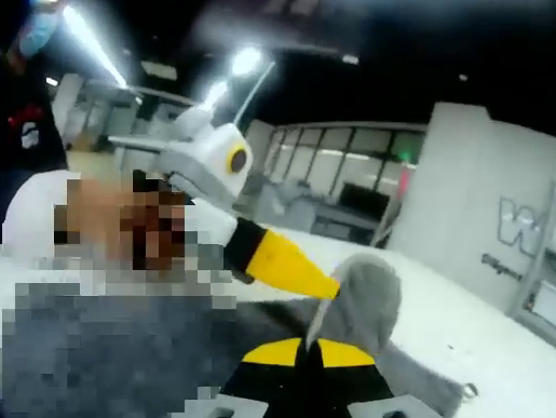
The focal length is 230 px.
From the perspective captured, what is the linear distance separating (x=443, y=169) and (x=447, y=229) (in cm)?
68.5

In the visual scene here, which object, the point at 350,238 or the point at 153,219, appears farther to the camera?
the point at 350,238

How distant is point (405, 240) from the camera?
226.3 centimetres

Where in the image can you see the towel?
(366, 296)

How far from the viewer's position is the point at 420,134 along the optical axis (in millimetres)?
2955

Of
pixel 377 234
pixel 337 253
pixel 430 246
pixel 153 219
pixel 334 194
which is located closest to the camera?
pixel 153 219

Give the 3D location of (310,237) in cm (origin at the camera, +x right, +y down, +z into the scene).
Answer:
(8.9, 7.7, 62.0)

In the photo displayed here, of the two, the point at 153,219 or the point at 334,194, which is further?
the point at 334,194

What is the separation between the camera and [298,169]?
5355mm

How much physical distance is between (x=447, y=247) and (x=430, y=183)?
749 mm

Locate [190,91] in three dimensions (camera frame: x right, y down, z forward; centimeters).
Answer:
(-193.5, -258.2, 425.4)

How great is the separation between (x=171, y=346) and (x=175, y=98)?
5.335 m

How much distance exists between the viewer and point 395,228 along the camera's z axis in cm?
236.3

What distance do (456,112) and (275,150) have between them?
4.612 metres

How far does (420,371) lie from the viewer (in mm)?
157

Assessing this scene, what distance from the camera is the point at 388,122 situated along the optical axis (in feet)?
11.461

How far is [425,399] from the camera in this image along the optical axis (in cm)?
11.6

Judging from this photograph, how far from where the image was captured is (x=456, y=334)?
25.3 cm
